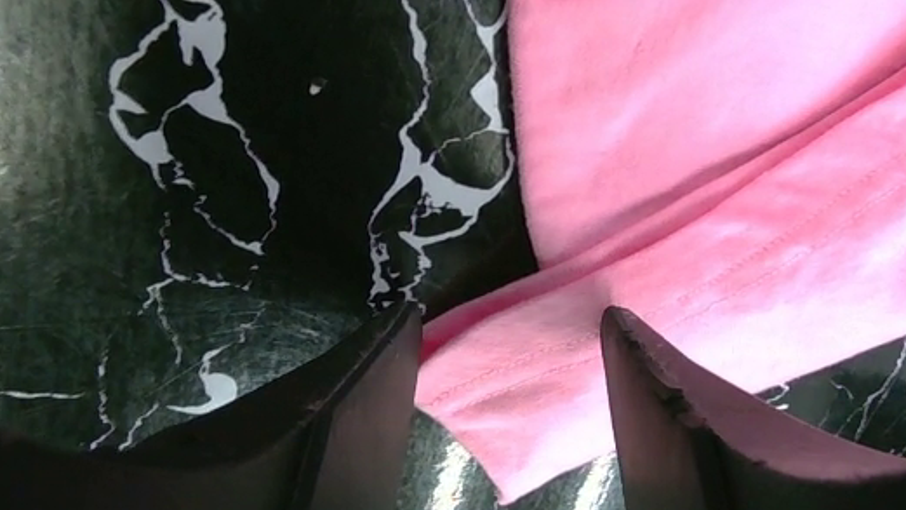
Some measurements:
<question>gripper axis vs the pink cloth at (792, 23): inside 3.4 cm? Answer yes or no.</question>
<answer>no</answer>
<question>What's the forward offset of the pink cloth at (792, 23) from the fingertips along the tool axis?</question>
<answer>Along where the gripper points, the separation between its tips and the pink cloth at (792, 23) is 0.051 m.</answer>
